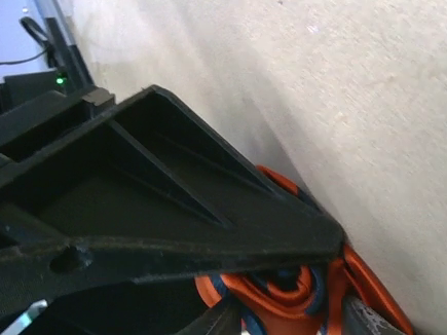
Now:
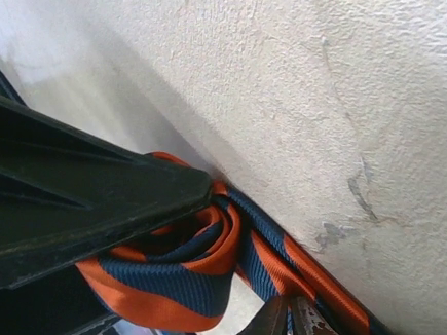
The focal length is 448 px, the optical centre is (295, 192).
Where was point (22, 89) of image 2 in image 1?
[92, 68]
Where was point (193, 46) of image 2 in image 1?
[377, 121]
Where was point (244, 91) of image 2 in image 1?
[430, 186]
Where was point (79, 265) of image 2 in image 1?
moved
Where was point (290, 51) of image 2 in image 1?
out of view
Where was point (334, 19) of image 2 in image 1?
out of view
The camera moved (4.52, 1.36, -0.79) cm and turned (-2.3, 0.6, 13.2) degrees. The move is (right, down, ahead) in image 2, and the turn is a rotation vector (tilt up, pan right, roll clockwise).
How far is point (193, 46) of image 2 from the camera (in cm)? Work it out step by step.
In image 1: (377, 121)
Lens distortion: small
With the camera's turn undone = (377, 121) rotated by (2.3, -0.6, -13.2) degrees = (352, 86)
Shift in x = 352 - 193 = 159 px
Pixels from centre = 352 - 295 = 57 px
Depth = (focal length · move right - pixels from centre · move ahead) / shift = (448 · 4.52 - 57 · (-0.79)) / 159 = (2024.96 - (-45.03)) / 159 = 2069.99 / 159 = 13.0 cm
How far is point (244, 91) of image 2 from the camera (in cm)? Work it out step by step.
In image 1: (430, 186)
Lens distortion: small
With the camera's turn undone = (430, 186) rotated by (2.3, -0.6, -13.2) degrees = (418, 138)
Shift in x = 418 - 244 = 174 px
Pixels from centre = 418 - 295 = 123 px
Depth = (focal length · move right - pixels from centre · move ahead) / shift = (448 · 4.52 - 123 · (-0.79)) / 174 = (2024.96 - (-97.17)) / 174 = 2122.13 / 174 = 12.2 cm
